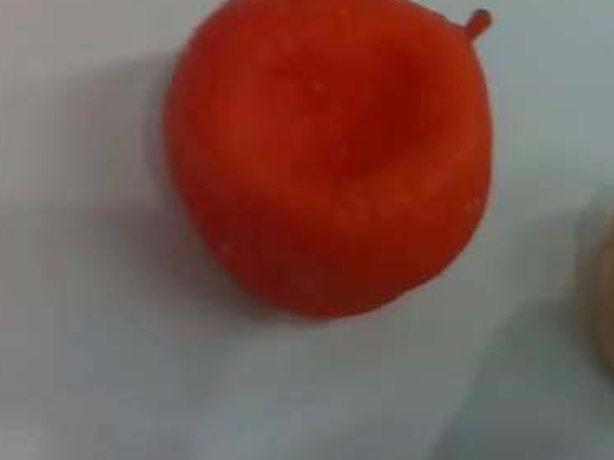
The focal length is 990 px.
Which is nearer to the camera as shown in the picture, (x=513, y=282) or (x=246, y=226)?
(x=246, y=226)

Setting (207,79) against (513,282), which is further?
(513,282)

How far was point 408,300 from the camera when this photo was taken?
0.267m

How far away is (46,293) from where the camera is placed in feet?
0.801

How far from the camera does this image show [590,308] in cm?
28.0

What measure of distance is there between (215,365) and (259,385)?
12 mm

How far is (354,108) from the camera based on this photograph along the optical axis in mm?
231

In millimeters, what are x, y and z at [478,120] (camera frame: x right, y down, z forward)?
(40, -26, 231)

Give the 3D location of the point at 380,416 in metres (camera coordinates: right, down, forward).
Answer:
(0.019, 0.047, 0.250)

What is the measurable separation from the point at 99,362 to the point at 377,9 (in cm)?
10.6

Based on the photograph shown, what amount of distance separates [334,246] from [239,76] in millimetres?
44

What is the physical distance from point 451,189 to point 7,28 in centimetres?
13.0

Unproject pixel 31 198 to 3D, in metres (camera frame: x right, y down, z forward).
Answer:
(-0.068, -0.008, 0.254)

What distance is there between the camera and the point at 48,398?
233 mm

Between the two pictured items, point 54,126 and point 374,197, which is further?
point 54,126

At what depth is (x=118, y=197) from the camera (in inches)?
10.24

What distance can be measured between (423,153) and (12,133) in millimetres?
108

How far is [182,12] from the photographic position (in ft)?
0.952

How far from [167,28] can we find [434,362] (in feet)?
0.393

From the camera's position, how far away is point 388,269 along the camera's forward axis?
223 mm

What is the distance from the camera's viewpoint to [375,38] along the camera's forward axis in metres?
0.233
